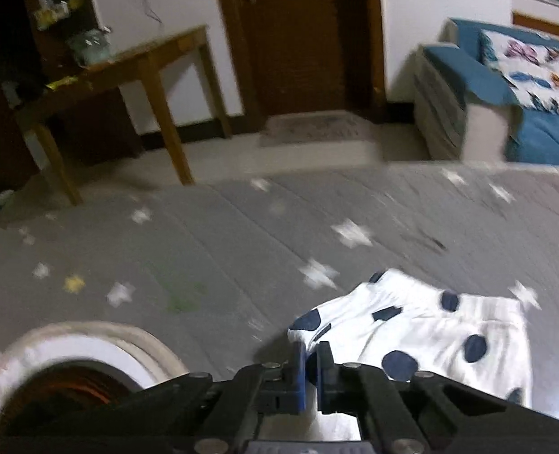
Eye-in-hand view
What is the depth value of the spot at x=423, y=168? approximately 320 millimeters
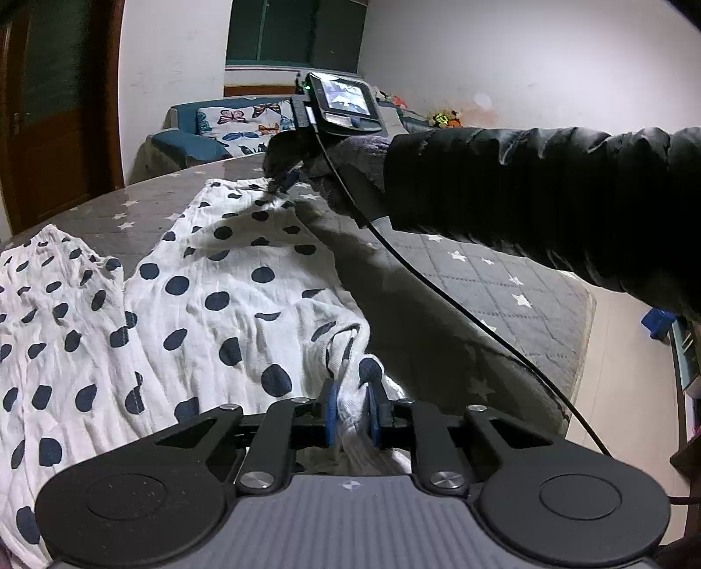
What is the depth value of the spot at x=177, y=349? approximately 195 millimeters
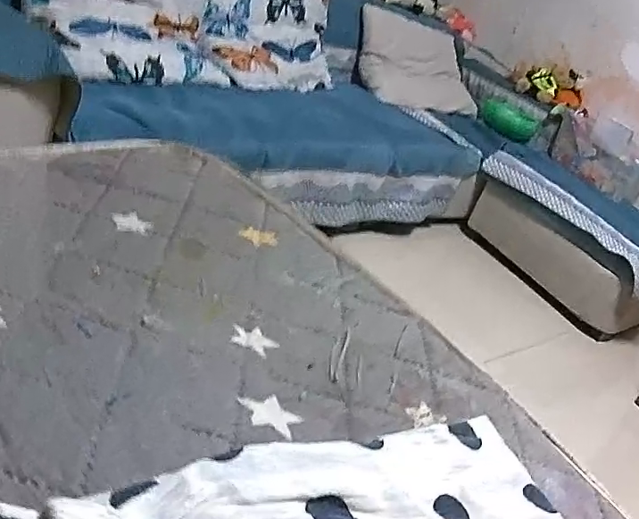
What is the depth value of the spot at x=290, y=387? approximately 321 millimeters
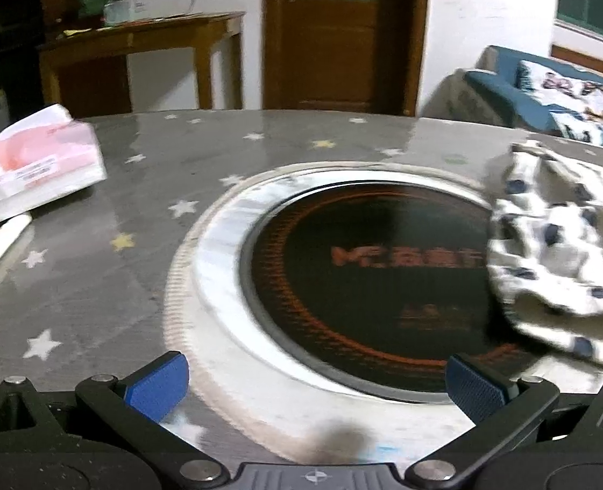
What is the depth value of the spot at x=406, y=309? approximately 222 millimeters
